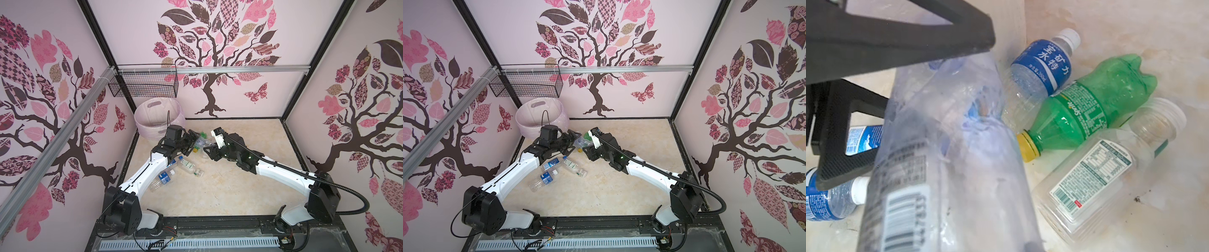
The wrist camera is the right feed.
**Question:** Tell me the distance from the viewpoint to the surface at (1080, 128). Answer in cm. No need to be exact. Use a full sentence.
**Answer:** The range from the camera to the surface at (1080, 128) is 32 centimeters.

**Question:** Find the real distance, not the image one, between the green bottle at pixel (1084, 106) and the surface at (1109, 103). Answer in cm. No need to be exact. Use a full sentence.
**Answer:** The estimated distance from the surface at (1109, 103) to the green bottle at pixel (1084, 106) is 3 centimeters.

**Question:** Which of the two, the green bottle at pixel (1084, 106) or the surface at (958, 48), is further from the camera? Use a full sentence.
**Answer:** In this photo, of the green bottle at pixel (1084, 106) and the surface at (958, 48), the more distant one is the green bottle at pixel (1084, 106).

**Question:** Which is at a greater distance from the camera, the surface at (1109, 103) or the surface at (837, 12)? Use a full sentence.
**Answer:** Comparing how far the surface at (1109, 103) and the surface at (837, 12) are from the camera, the farther is the surface at (1109, 103).

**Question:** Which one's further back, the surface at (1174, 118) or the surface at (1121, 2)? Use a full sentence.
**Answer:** Between the surface at (1174, 118) and the surface at (1121, 2), the greater distance from the camera belongs to the surface at (1121, 2).

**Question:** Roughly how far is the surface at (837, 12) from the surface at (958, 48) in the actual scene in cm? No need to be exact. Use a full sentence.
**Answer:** As the crow flies, the surface at (837, 12) to the surface at (958, 48) is 4 centimeters.

